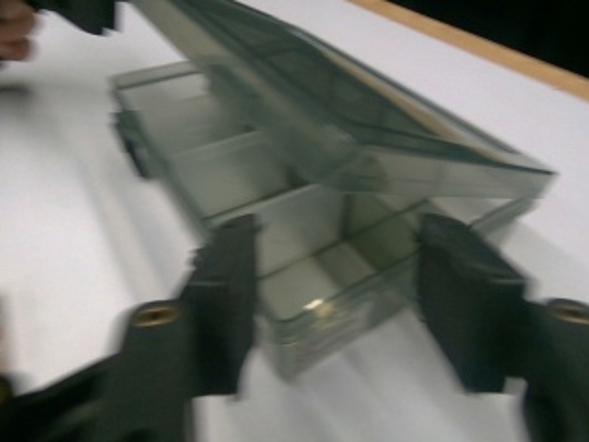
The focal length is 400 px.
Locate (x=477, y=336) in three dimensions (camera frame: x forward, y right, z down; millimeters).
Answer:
(66, 31, 19)

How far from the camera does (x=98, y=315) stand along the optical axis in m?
0.166

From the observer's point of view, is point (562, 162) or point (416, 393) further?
point (562, 162)

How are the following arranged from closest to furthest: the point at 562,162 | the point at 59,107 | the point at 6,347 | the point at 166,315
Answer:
the point at 166,315 < the point at 6,347 < the point at 562,162 < the point at 59,107

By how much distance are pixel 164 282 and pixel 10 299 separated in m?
0.064

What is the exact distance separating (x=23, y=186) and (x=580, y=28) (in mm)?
1733

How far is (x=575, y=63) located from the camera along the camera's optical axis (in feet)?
5.047

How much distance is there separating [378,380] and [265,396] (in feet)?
0.138

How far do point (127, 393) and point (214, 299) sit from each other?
0.020 metres

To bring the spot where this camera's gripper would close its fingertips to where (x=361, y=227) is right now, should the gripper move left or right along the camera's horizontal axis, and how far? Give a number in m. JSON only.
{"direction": "right", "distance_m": 0.021}

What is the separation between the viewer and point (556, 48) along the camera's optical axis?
1.315 metres

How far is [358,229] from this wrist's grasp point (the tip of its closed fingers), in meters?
0.080

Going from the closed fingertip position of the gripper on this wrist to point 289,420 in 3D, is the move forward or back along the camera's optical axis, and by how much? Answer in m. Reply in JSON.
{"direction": "forward", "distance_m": 0.025}

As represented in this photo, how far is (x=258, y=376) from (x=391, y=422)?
50 millimetres

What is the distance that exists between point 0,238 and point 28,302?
0.159 ft

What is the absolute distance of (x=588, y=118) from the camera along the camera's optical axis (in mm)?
294

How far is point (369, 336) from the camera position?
0.162 metres

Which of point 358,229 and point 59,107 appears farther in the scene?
point 59,107

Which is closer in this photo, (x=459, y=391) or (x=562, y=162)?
(x=459, y=391)

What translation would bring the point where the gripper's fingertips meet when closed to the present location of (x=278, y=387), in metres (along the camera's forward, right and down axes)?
(0.034, -0.017, 0.054)

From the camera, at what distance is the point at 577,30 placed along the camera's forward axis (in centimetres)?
134.5

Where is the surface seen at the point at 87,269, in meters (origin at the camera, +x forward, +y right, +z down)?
(0.184, -0.095, 0.022)

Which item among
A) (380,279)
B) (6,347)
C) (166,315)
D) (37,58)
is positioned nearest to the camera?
(166,315)

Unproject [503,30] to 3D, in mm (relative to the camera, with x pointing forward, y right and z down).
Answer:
(1308, 696, -635)

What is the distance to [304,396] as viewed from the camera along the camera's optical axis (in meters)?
0.144

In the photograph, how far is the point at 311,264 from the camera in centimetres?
18.6

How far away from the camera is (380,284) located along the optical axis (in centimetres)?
13.1
